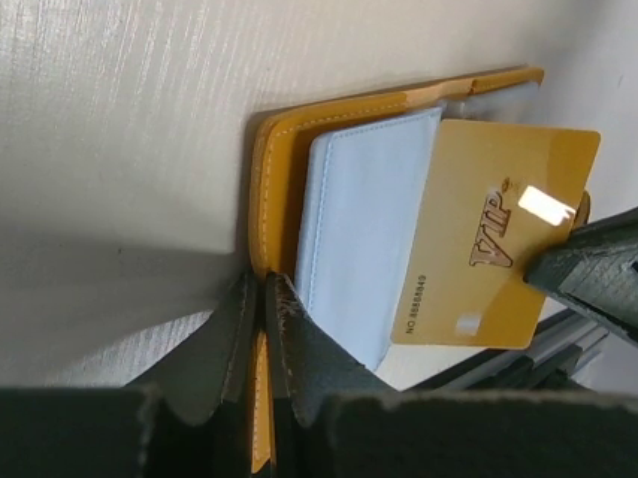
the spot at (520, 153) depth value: 19.4 cm
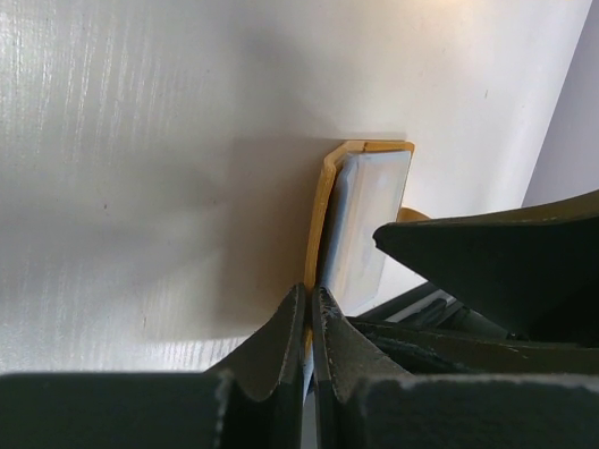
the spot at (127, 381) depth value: 3.1 cm
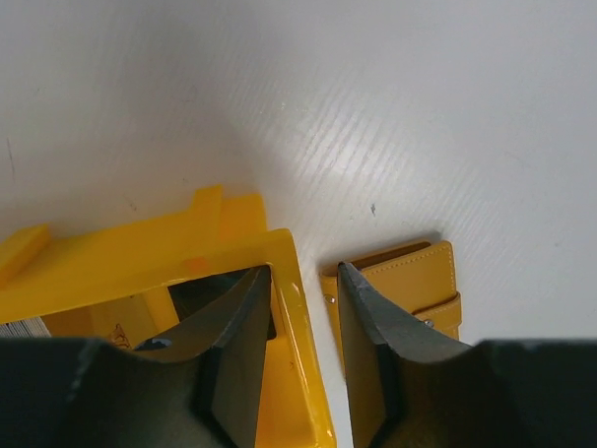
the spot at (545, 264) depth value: 25.1 cm
